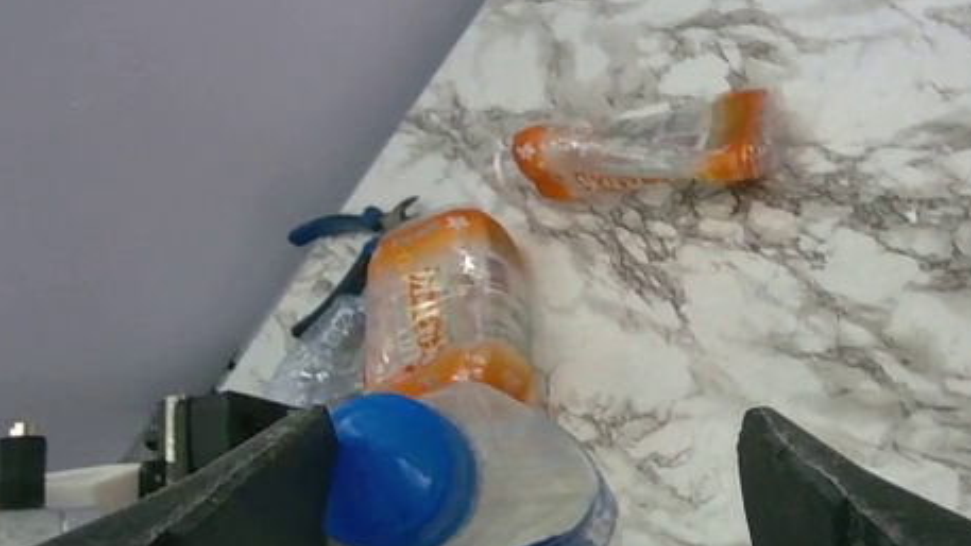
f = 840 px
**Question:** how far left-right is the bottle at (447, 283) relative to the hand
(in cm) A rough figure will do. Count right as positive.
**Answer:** -7

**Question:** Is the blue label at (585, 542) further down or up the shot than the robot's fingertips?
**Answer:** down

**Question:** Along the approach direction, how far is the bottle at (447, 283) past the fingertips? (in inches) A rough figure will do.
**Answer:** 12

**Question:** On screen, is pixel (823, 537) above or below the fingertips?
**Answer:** below

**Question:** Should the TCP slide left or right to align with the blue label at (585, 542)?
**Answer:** right

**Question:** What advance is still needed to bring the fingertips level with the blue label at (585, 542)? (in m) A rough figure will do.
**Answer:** 0.03

